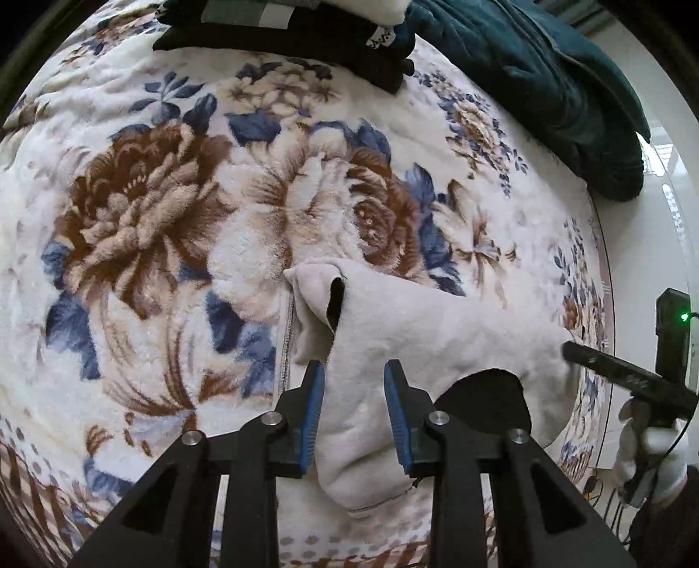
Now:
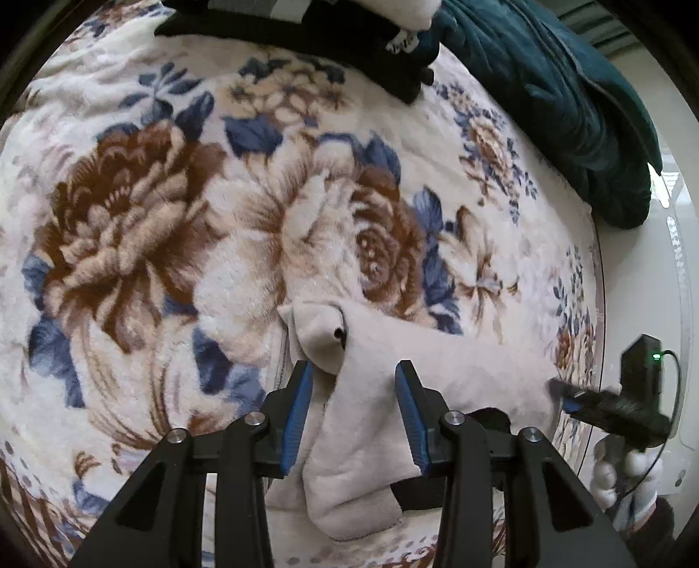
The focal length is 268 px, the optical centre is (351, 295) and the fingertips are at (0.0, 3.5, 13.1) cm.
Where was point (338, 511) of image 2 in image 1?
[349, 473]
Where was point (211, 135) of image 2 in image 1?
[217, 129]
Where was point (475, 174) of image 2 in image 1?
[463, 152]
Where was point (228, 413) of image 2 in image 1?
[241, 372]
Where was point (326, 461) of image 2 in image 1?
[331, 418]
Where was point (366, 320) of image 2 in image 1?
[365, 277]
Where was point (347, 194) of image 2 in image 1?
[343, 172]
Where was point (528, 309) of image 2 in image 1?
[530, 276]
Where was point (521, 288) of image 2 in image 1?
[520, 255]
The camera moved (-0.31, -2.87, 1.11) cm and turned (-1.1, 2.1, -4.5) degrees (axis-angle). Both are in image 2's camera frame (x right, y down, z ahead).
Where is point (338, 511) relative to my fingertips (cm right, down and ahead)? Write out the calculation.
Match in image 1: (349, 473)
Lens distortion: too large to triangulate
Estimated depth: about 11.6 cm
Right of the camera: about -0.7 cm
Down from the camera: about 12.4 cm
From the fingertips = (right, down, depth) - fingertips = (-0.7, 12.4, 11.6) - (0.0, 3.5, 13.1) = (-0.7, 8.9, -1.5) cm
Between the fingers? no
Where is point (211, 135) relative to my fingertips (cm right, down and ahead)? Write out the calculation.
Match in image 1: (217, 129)
Lens distortion: too large to triangulate
Estimated depth: about 13.3 cm
Right of the camera: about -9.0 cm
Down from the camera: about -10.3 cm
From the fingertips = (right, down, depth) - fingertips = (-9.0, -10.3, 13.3) - (0.0, 3.5, 13.1) = (-9.0, -13.8, 0.2) cm
Between the fingers? no
